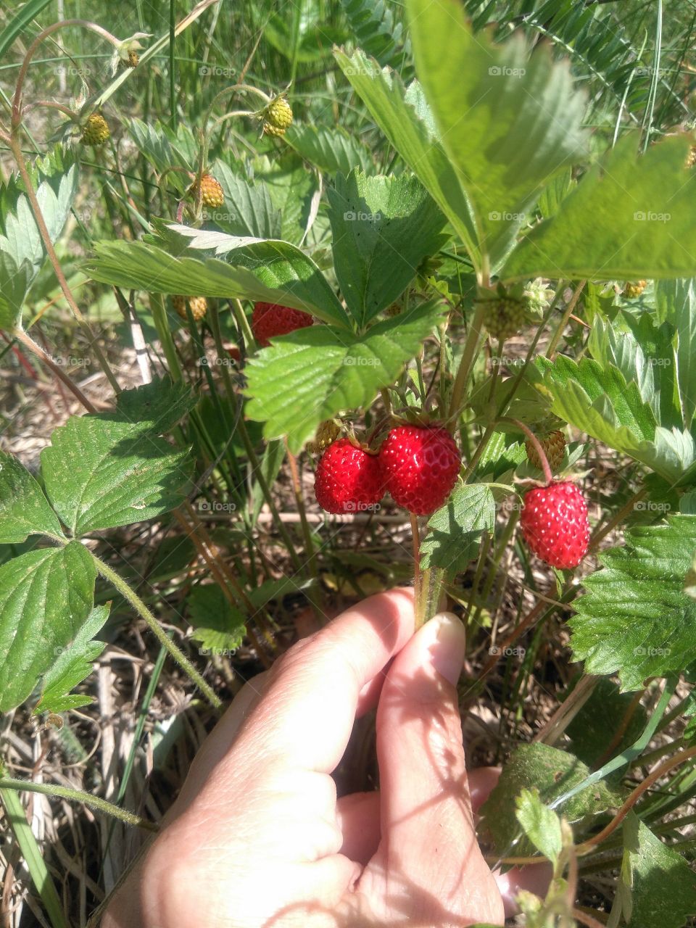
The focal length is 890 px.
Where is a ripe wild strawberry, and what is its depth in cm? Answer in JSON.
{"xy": [420, 466], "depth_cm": 15.7}
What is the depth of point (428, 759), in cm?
18.5
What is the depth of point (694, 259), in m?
0.125
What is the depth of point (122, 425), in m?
0.203
